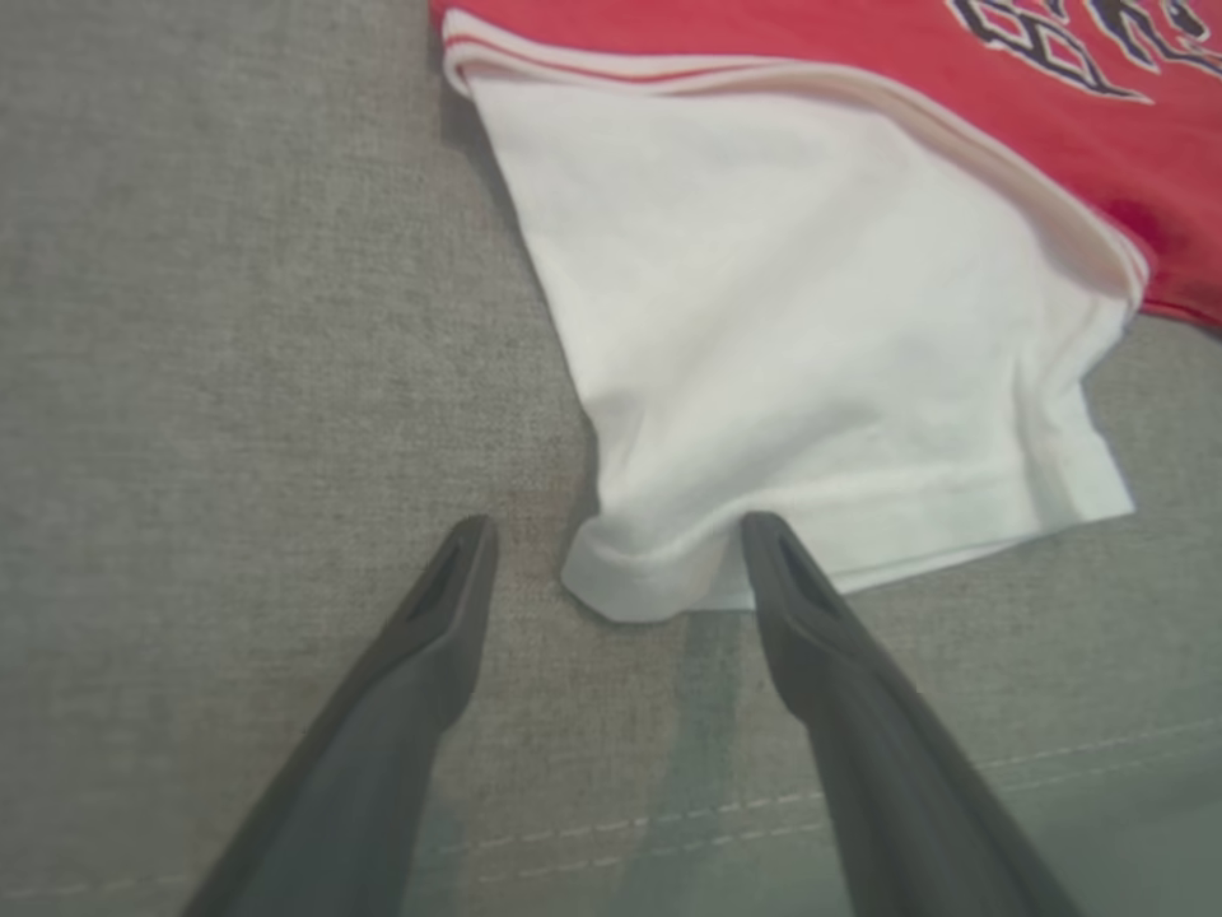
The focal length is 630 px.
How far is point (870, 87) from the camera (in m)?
0.125
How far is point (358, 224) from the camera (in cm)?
10.7
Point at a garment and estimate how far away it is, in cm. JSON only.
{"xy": [843, 297], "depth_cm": 11.1}
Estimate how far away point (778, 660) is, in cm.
8.6
